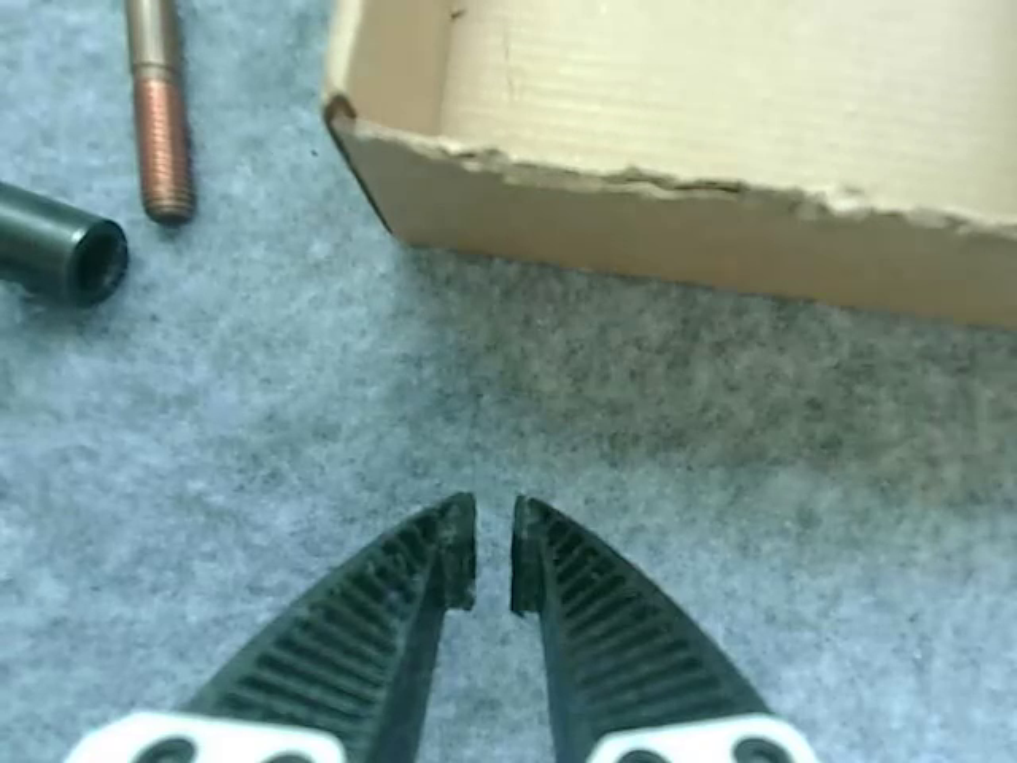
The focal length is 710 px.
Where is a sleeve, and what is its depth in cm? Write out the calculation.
Location: (56, 242)
Edge pixels: (38, 296), (71, 206)
Apparent span = √((71 - 38)² + (296 - 206)²) = 96 px
Real span ≈ 1.8 cm
Depth = focal length · real span / apparent span = 710 · 1.8 / 96 = 13.3 cm
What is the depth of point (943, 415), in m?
0.142
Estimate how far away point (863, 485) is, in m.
0.140
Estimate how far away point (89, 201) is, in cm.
14.8
